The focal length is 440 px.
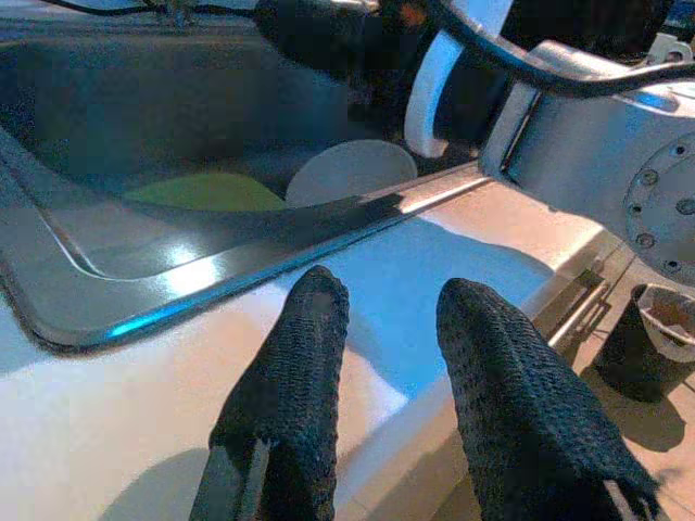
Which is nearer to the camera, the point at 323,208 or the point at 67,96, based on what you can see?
the point at 323,208

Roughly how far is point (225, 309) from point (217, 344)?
0.045 ft

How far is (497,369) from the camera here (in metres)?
0.068

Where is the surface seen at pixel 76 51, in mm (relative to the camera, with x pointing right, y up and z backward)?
(-248, 193, -396)

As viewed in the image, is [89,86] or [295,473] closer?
[295,473]

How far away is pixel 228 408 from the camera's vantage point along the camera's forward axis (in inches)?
2.52

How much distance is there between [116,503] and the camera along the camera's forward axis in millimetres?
94

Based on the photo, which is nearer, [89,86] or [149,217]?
[149,217]

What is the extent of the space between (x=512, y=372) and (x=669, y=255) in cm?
13.0

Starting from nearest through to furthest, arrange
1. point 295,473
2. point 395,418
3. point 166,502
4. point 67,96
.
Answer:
point 295,473 → point 166,502 → point 395,418 → point 67,96

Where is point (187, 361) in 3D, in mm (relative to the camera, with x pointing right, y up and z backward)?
(-45, -27, -122)

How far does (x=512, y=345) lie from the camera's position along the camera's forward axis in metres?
0.070

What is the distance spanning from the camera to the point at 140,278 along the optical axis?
0.469ft

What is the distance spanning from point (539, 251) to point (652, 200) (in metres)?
0.053

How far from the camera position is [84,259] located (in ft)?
0.479

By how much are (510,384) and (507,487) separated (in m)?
0.014

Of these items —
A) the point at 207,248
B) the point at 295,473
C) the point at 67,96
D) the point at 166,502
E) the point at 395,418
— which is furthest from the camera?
the point at 67,96

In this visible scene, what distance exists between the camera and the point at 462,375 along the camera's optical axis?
8.2 cm

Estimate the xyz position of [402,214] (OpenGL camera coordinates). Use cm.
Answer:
(2.3, 2.3, -20.3)

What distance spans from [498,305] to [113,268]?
124mm

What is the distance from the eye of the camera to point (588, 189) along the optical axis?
175mm

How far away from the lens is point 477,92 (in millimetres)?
175

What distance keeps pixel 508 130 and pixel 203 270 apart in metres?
0.133
